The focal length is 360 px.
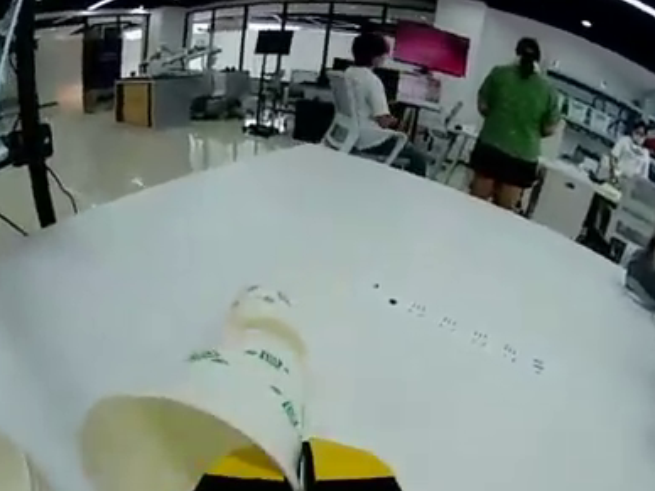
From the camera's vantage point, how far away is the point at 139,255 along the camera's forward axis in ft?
1.42

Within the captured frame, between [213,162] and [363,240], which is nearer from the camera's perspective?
[363,240]

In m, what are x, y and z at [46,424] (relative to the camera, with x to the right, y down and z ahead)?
(-0.227, 0.144, 0.194)

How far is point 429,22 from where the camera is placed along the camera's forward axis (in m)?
4.10

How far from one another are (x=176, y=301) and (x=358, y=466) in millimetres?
329

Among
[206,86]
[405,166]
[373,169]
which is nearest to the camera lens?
[373,169]

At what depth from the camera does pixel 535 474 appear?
233 mm

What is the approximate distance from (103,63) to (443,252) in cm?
664.6

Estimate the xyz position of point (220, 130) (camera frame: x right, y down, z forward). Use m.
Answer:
(-1.372, -1.521, 4.339)

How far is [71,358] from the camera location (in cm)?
26.2

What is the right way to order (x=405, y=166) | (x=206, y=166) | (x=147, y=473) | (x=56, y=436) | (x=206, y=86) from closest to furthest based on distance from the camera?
(x=147, y=473), (x=56, y=436), (x=405, y=166), (x=206, y=166), (x=206, y=86)

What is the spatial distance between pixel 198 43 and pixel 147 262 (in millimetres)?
6419

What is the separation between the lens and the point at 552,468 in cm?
23.9

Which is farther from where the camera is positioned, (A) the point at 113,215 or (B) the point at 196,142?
(B) the point at 196,142

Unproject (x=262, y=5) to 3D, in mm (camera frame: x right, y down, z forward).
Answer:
(-968, -3987, 4838)

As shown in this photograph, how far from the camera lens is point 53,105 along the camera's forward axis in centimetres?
446.2

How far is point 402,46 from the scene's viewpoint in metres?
2.36

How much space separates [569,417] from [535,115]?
197.1 centimetres

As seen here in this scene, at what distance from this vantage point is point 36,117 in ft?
1.42

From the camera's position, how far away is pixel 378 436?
0.26 meters

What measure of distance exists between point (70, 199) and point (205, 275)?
2.49 metres

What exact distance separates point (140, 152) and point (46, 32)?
13.067 feet

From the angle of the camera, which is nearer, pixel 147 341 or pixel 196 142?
pixel 147 341
